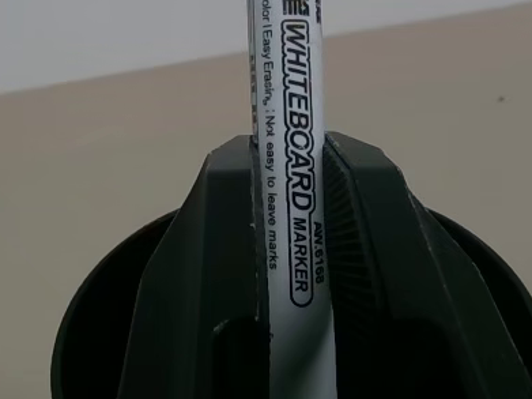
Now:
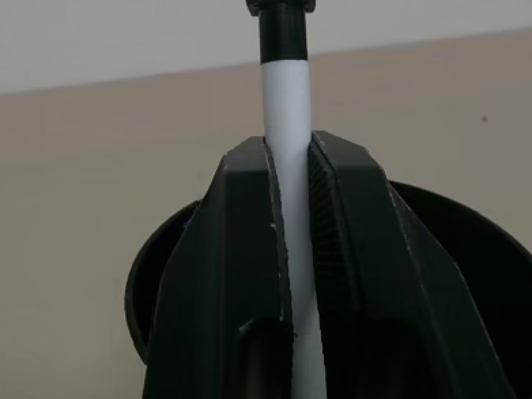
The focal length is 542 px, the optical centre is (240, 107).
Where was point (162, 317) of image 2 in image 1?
on the gripper
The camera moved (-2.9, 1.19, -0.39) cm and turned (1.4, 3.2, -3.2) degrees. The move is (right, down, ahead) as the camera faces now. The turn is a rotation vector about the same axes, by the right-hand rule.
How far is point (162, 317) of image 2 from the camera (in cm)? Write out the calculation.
In image 1: it moves with the camera, so can't triangulate
Estimated depth: about 5.9 cm
